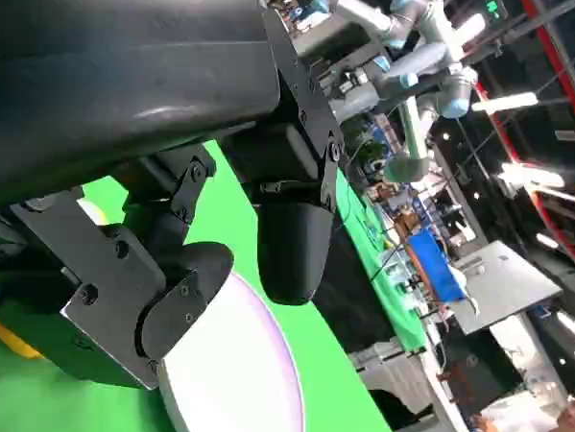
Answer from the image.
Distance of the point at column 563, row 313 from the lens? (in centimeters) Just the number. 477.1
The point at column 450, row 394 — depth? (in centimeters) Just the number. 120.9
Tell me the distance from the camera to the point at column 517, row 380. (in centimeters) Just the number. 118.2
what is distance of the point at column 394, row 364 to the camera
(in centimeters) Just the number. 108.3
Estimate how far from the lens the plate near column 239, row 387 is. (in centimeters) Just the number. 33.7
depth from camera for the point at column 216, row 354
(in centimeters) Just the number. 33.1
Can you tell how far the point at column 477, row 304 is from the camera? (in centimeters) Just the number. 136.8
